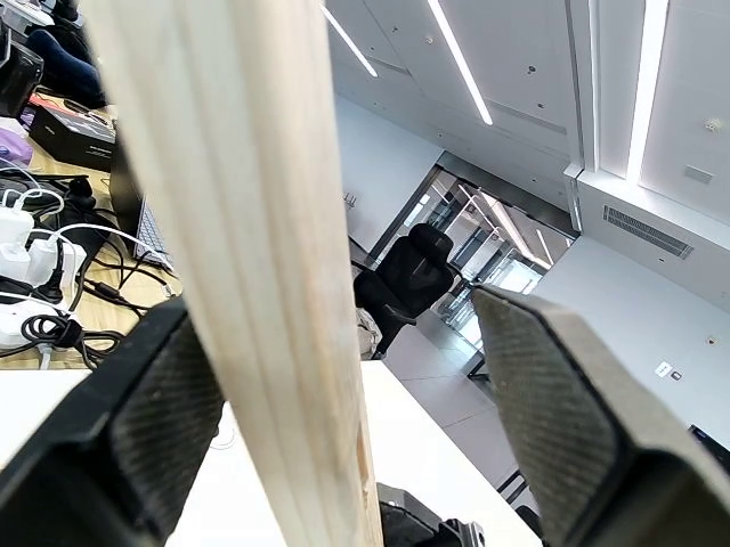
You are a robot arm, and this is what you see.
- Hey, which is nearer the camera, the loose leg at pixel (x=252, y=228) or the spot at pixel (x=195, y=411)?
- the loose leg at pixel (x=252, y=228)
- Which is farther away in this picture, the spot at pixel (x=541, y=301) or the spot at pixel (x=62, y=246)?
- the spot at pixel (x=62, y=246)
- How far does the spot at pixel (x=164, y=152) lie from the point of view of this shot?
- 3.6 centimetres
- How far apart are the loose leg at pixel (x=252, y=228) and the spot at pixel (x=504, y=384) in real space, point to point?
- 6.7 centimetres
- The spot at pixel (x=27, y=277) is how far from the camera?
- 45.3 centimetres
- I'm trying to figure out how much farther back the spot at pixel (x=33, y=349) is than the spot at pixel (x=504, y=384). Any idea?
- 34.6 centimetres
